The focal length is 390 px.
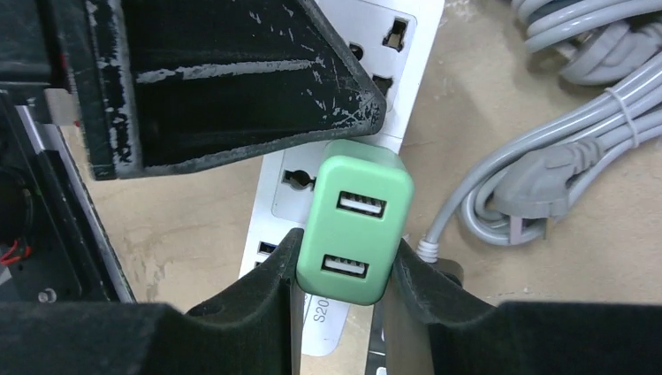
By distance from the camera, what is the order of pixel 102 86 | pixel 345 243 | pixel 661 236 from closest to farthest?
pixel 102 86
pixel 345 243
pixel 661 236

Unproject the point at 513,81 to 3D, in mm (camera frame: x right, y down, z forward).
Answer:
(107, -62, 222)

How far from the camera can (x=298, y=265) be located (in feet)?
0.358

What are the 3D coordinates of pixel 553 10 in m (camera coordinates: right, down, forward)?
(0.113, -0.090, 0.189)

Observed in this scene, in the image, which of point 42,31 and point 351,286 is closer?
point 42,31

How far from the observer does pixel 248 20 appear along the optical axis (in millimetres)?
97

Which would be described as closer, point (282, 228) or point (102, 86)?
point (102, 86)

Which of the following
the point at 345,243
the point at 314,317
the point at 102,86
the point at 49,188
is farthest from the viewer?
the point at 49,188

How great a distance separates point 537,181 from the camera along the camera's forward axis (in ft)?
0.583

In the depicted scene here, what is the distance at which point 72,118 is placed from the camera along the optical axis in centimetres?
9.4

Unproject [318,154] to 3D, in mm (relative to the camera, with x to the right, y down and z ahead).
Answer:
(-4, -12, 143)

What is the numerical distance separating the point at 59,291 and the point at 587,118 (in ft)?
1.333

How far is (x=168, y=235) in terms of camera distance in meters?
0.309

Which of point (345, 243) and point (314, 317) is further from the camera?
point (314, 317)

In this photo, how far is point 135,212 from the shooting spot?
0.319m

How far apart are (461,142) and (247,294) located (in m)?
0.186

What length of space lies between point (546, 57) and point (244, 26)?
0.191 meters

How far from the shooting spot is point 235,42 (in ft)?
0.320

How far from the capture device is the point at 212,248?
295 millimetres

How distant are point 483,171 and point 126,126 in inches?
6.82

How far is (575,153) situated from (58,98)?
20.0cm

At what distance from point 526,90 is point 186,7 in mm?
197

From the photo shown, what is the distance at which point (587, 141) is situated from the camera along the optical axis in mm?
181
